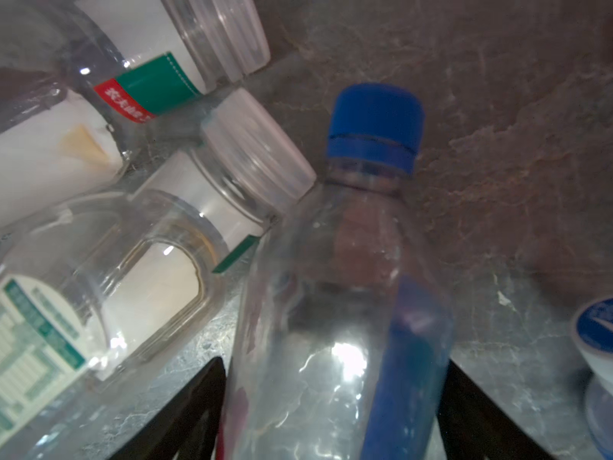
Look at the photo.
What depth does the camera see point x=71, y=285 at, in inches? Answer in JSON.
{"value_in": 3.0}

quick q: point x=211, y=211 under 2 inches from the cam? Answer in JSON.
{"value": false}

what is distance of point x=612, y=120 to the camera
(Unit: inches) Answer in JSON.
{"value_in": 4.0}

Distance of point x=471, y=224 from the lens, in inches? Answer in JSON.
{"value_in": 4.5}

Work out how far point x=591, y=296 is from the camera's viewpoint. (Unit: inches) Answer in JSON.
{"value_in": 4.4}

